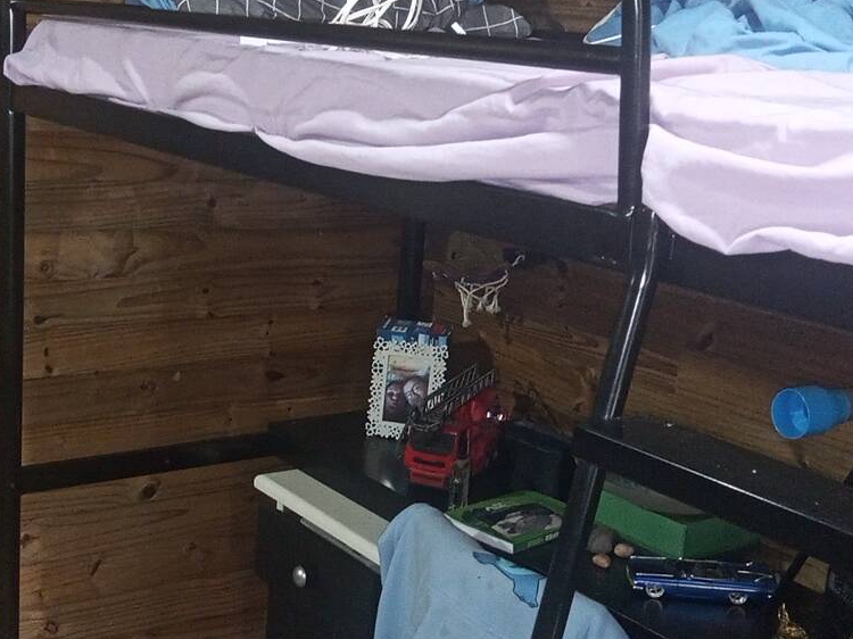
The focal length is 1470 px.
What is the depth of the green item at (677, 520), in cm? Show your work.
Edge pixels: (603, 487), (752, 548)
Physical size ~ 27.9 cm
Size in the image = sqrt((752 - 603)**2 + (548 - 487)**2) = 161 px
Distance = focal length * physical size / size in the image = 1470 * 27.9 / 161 = 254.7 cm
